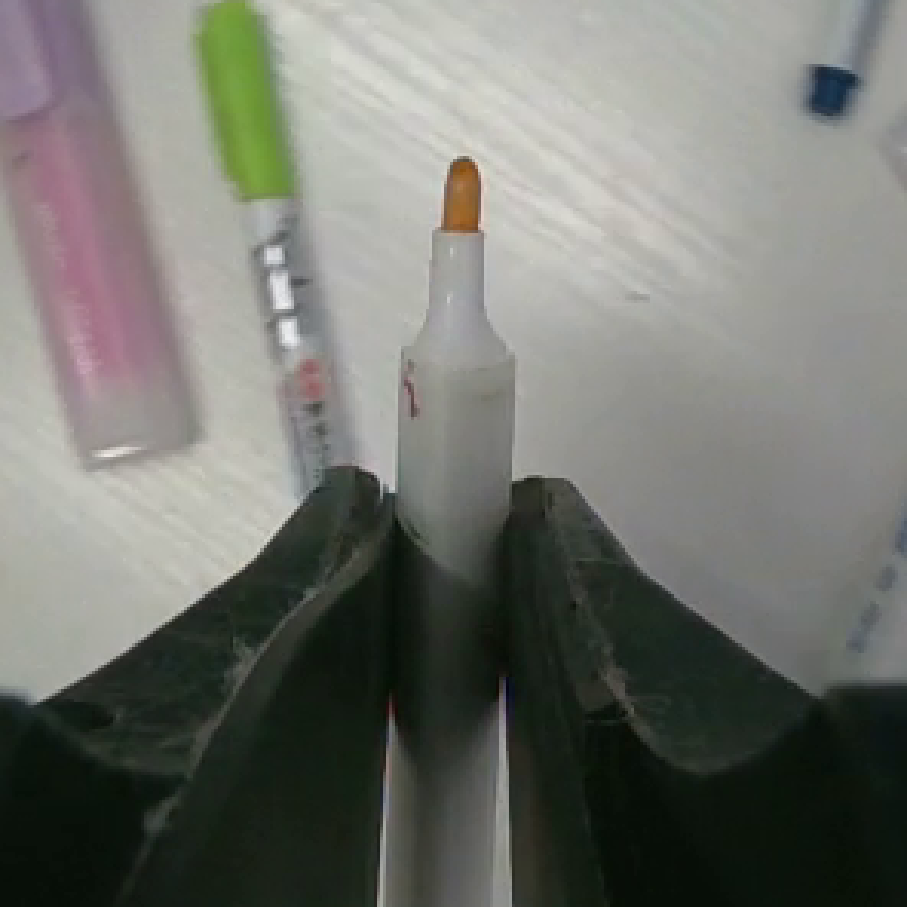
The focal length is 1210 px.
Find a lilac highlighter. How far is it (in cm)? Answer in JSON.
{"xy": [65, 166], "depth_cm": 24.2}
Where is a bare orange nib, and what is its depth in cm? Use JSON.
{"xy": [461, 188], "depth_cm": 14.2}
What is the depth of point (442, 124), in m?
0.247
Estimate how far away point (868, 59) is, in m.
0.236
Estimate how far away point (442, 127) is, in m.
0.247
